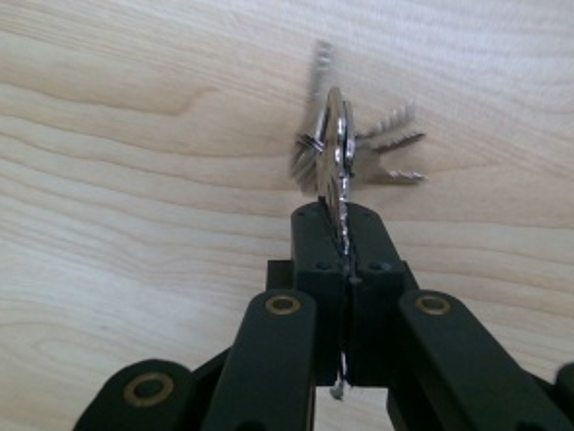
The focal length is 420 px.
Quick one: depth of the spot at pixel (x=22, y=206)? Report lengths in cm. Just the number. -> 17.7
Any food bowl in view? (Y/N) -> N.
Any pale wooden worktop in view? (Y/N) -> Y.
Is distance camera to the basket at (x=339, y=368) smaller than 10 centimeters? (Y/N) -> Not in frame.
